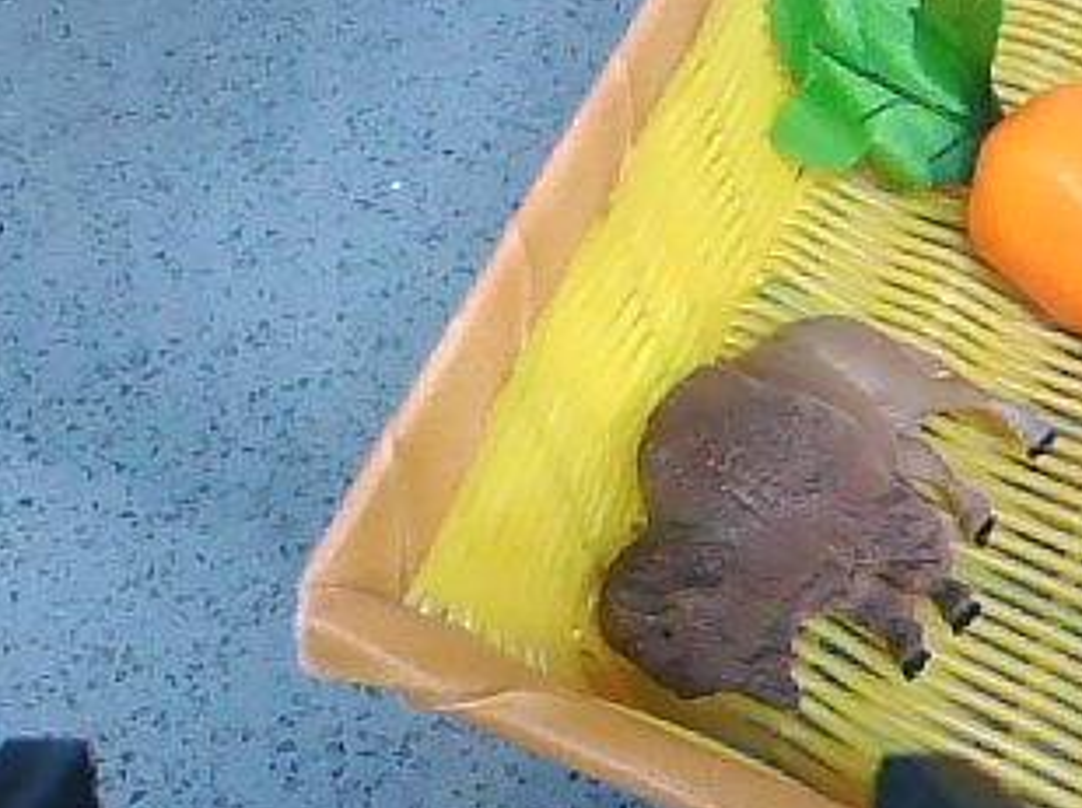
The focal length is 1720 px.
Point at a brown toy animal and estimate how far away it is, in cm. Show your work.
Position in the image: (789, 470)
Edges: (643, 453), (975, 595)
Apparent size = sqrt((975 - 643)^2 + (595 - 453)^2) = 361 px
Actual size: about 5.8 cm
Distance = focal length * actual size / apparent size = 1720 * 5.8 / 361 = 27.6 cm
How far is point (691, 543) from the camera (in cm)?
27.8
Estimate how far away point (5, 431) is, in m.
0.332
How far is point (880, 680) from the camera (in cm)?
29.6
